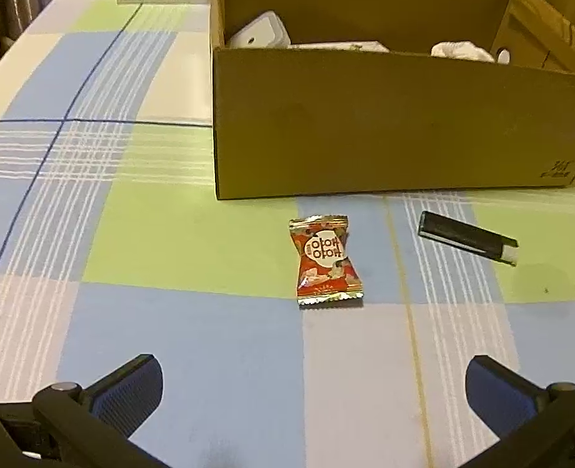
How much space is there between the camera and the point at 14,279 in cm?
28.6

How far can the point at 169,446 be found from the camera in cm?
23.2

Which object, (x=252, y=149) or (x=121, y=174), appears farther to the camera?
(x=121, y=174)

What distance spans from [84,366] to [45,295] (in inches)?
2.42

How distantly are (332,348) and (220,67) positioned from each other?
180 millimetres

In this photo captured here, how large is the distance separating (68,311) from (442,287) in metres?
0.255

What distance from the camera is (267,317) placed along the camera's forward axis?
0.289 metres

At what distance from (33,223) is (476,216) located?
353 mm

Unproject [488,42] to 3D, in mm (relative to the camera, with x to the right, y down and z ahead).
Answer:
(241, -236, 495)

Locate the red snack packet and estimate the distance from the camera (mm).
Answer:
(327, 258), 301 mm

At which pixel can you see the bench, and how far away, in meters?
[200, 338], 0.275 meters

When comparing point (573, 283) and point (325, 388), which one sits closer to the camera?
point (325, 388)

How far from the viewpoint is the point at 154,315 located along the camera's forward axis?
28.2cm

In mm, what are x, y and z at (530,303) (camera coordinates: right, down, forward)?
(180, 51, 311)

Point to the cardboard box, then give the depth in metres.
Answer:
(389, 125), 0.308 metres

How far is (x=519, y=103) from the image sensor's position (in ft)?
0.997

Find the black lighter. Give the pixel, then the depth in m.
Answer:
[468, 237], 0.337 m

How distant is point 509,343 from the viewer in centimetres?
28.8

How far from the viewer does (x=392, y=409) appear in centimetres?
25.6

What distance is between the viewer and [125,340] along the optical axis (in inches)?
10.58
